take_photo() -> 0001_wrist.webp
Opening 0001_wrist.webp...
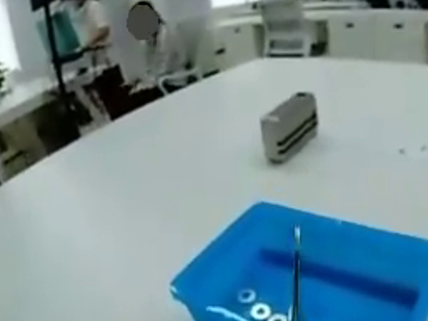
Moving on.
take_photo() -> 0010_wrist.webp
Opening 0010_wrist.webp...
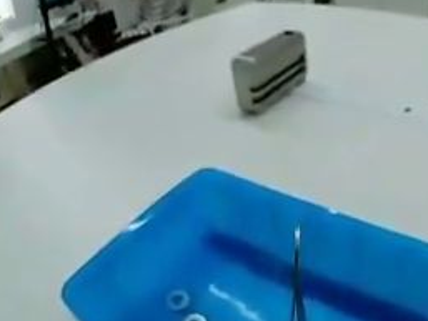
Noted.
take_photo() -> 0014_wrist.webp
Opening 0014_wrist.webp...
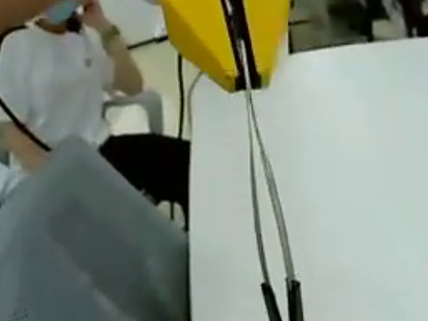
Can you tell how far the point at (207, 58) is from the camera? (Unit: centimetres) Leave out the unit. 10.7
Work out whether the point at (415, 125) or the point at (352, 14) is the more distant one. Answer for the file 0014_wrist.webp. point at (352, 14)
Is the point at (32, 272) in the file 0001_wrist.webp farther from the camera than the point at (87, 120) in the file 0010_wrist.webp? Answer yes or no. no
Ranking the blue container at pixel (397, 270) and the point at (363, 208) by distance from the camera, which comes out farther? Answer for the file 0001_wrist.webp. point at (363, 208)
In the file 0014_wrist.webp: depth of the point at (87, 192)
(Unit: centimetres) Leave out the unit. 30.0
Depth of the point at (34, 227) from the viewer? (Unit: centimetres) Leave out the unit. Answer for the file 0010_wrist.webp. 30.2
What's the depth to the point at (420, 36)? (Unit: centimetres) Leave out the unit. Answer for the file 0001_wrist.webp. 210.9
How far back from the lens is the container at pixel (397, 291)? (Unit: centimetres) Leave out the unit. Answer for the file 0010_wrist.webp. 15.8
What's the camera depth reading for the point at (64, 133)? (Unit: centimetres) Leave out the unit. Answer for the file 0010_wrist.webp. 46.2
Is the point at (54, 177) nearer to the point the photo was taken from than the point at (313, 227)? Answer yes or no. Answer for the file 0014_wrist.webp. yes
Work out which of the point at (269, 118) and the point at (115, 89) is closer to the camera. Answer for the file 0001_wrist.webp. point at (269, 118)
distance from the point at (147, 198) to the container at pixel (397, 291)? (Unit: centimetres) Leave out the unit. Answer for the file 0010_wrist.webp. 21.4
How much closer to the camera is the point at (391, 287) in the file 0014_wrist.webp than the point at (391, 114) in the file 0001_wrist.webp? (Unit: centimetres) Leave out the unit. 31.3
